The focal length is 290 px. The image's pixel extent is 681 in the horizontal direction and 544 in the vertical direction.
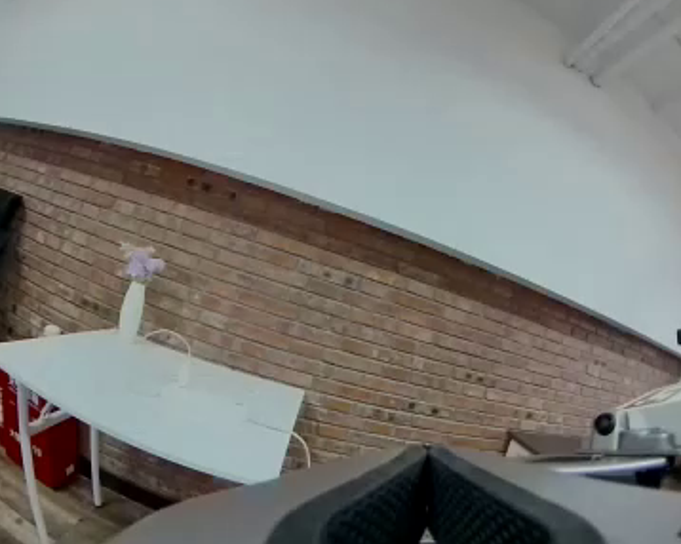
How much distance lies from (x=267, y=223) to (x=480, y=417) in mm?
1225

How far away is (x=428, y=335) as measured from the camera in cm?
111.5

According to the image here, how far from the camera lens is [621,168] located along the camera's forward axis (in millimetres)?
1084

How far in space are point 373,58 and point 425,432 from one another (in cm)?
161.2

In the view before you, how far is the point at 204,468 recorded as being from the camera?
1.571 ft

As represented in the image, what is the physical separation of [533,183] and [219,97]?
1330 millimetres

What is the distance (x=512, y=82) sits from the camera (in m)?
1.114

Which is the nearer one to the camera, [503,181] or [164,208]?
[503,181]

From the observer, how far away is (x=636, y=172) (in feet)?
3.563

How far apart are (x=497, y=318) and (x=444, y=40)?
1346 mm

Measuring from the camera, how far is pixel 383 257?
1148 mm

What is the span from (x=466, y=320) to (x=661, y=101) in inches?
86.45

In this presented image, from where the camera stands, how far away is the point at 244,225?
115.5 centimetres

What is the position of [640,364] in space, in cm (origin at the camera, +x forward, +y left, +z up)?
(110.6, -183.7, -55.7)

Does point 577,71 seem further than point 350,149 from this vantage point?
Yes

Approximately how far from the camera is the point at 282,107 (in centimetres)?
106.0

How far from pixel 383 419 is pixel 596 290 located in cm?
117.0

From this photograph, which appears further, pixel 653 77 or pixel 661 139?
pixel 661 139

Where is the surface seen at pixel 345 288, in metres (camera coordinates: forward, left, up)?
(1.132, -0.017, -0.062)

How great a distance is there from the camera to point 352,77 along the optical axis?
1084 millimetres

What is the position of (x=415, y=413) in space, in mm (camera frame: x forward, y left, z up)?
(1074, -288, -589)
